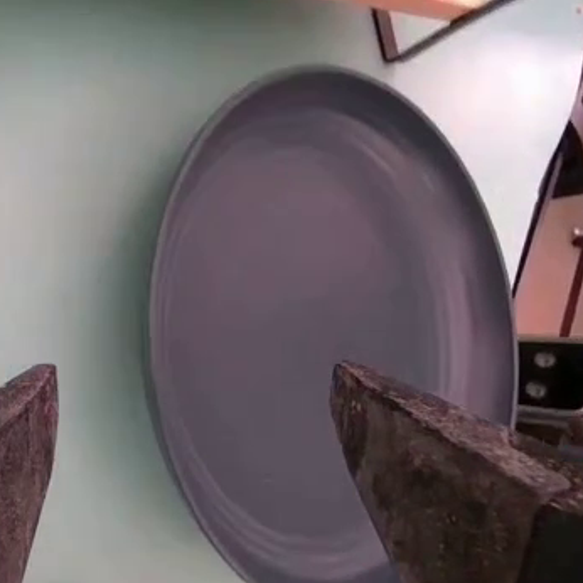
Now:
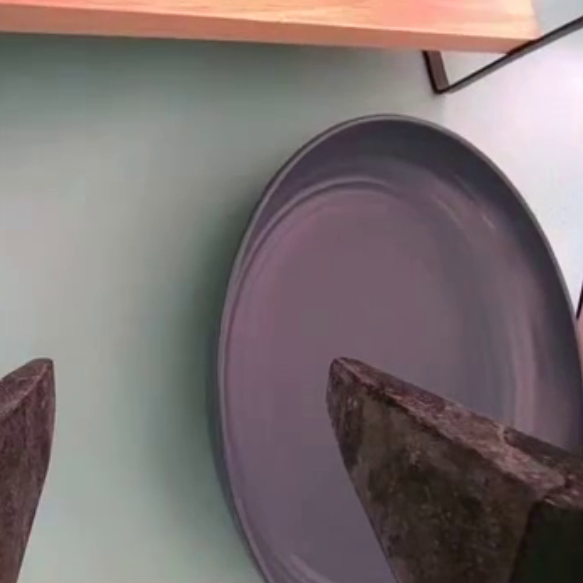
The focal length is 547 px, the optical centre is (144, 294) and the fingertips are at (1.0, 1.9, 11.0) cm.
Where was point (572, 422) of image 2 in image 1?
[502, 389]
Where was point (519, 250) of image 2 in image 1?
[457, 211]
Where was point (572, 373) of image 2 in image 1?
[505, 343]
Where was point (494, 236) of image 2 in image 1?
[433, 197]
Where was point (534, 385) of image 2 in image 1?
[469, 355]
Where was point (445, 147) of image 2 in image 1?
[382, 101]
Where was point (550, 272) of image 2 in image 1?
[485, 235]
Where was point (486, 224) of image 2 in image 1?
[425, 184]
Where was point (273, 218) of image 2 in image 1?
[204, 172]
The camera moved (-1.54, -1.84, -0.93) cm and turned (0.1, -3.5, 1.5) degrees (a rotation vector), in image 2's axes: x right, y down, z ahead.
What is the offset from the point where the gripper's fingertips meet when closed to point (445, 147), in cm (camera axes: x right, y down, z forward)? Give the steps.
Same point in image 1: (382, 101)
Lens distortion: small
With the camera's turn undone = (382, 101) rotated by (-0.1, 3.5, -1.5) degrees = (417, 90)
Disparity in y = 90 - 147 = -57 px
Pixels from centre = 90 - 294 = -204 px
Depth = (focal length × move down - pixels from centre × move ahead) / disparity = (547 × (-1.84) - (-204) × (-0.93)) / (-57) = (-1006.48 - 189.72) / (-57) = -1196.2 / (-57) = 21.0 cm
Right of the camera = (x - centre x) × depth / focal length = (445 - 144) × 21.0 / 547 = 11.6 cm
Down from the camera = (y - centre y) × depth / focal length = (147 - 294) × 21.0 / 547 = -5.6 cm
Offset = (right, down, depth) - fingertips = (11.6, -5.6, 21.0) - (1.0, 1.9, 11.0) = (10.6, -7.5, 10.0) cm
Between the fingers? no
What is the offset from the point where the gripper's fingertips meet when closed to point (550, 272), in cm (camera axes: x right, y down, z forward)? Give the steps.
Same point in image 1: (485, 235)
Lens distortion: small
With the camera's turn undone = (485, 235) rotated by (-0.1, 3.5, -1.5) degrees = (531, 224)
Disparity in y = 224 - 272 = -48 px
Pixels from centre = 224 - 294 = -70 px
Depth = (focal length × move down - pixels from centre × move ahead) / disparity = (547 × (-1.84) - (-70) × (-0.93)) / (-48) = (-1006.48 - 65.1) / (-48) = -1071.58 / (-48) = 22.3 cm
Right of the camera ≈ 16.7 cm
Down from the camera ≈ -0.9 cm
Offset = (right, down, depth) - fingertips = (16.7, -0.9, 22.3) - (1.0, 1.9, 11.0) = (15.7, -2.8, 11.3) cm
Between the fingers? no
